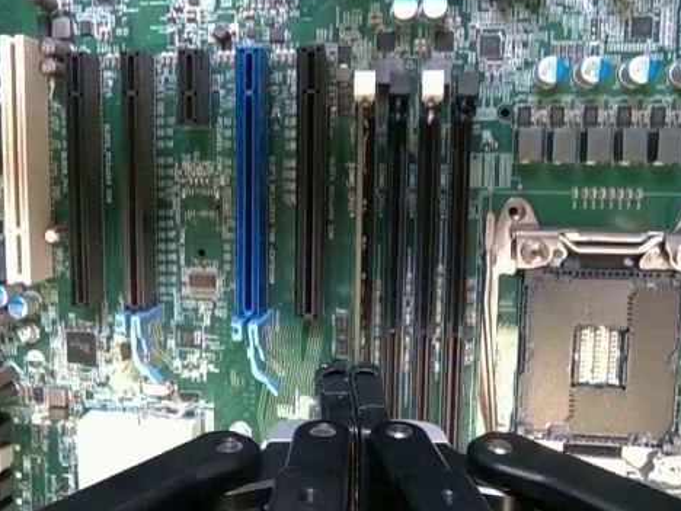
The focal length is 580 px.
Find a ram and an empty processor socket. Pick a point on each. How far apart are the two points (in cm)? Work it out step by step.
Ram: at (367, 224), depth ≈ 19.1 cm
Empty processor socket: at (600, 348), depth ≈ 18.4 cm
Offset in the image plane ≈ 8.5 cm
Depth offset = 19.1 − 18.4 = 0.7 cm
Total distance = √(offset in the image plane² + depth offset²) = √(8.5² + 0.7²) = 8.5 cm
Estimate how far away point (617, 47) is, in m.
0.177
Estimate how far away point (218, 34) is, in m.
0.191
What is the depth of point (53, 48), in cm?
19.3
